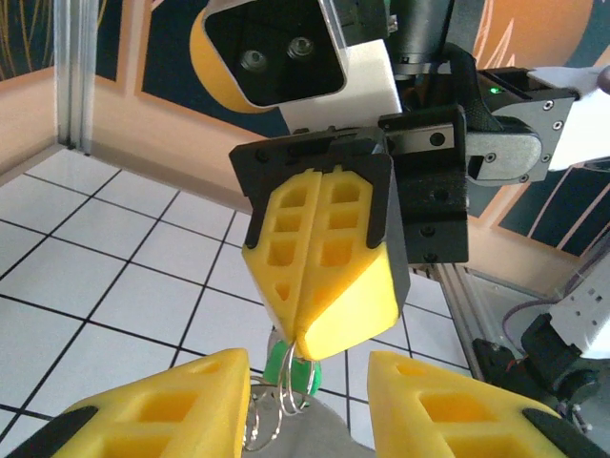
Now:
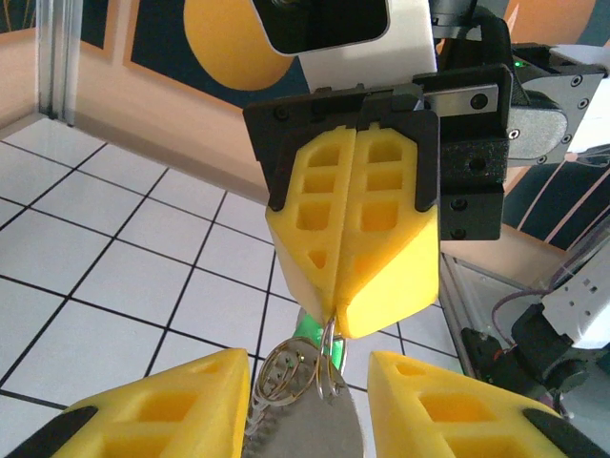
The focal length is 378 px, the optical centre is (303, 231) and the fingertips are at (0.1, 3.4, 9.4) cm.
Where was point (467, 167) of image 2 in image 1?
[432, 197]
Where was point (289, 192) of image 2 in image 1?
[262, 231]
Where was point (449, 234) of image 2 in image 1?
[422, 257]
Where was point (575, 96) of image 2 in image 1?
[548, 119]
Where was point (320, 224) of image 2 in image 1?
[287, 260]
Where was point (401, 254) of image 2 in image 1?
[352, 287]
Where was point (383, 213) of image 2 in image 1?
[341, 249]
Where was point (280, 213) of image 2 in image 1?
[254, 250]
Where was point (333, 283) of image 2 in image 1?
[293, 313]
